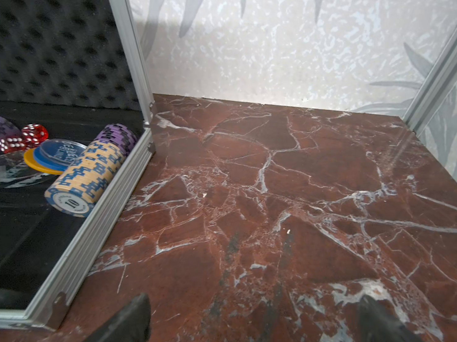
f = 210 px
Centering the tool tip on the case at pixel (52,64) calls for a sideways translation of 8.9 in to the left.
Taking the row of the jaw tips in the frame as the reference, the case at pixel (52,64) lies above it.
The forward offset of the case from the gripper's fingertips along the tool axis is 8.0 in.
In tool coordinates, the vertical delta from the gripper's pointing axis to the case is 3.8 in up.
